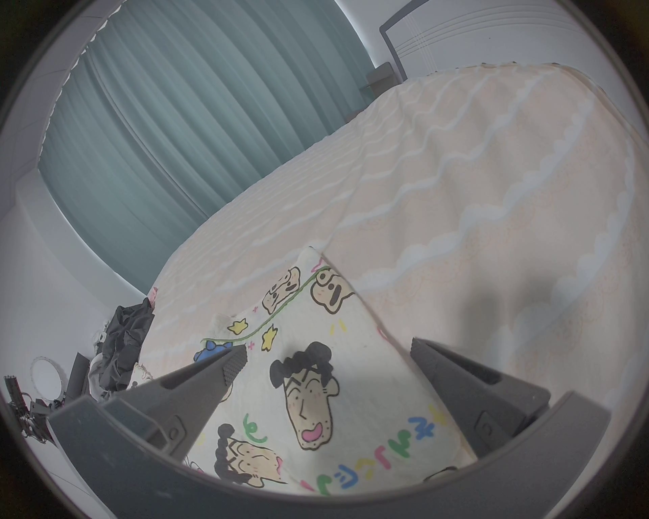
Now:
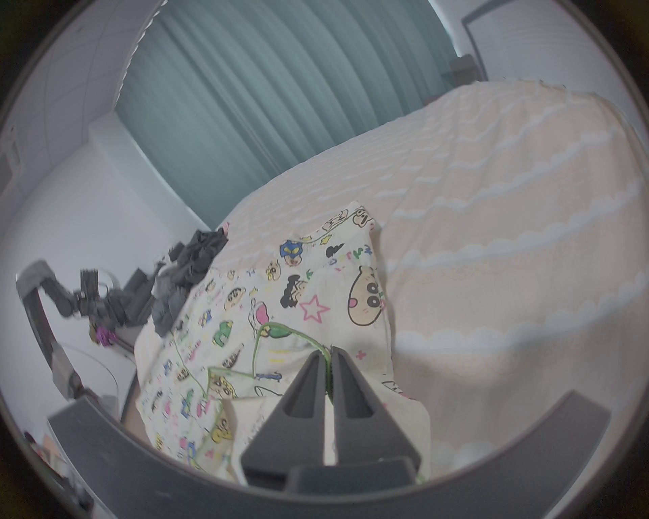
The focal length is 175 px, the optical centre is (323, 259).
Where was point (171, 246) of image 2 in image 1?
[107, 322]
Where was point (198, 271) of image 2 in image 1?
[125, 369]
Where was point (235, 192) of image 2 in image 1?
[163, 247]
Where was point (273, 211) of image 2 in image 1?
[199, 270]
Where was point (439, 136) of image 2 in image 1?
[392, 136]
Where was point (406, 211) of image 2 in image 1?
[420, 242]
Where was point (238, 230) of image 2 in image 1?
[164, 301]
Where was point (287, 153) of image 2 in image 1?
[212, 196]
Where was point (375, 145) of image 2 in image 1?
[309, 165]
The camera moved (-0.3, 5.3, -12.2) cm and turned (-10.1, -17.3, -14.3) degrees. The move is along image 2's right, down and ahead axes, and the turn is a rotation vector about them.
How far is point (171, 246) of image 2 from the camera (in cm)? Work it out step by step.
Match in image 1: (107, 322)
Lens distortion: too large to triangulate
Estimated depth ≈ 194.3 cm
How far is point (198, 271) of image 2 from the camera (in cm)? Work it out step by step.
Match in image 1: (125, 369)
Lens distortion: too large to triangulate
Estimated depth ≈ 52.8 cm
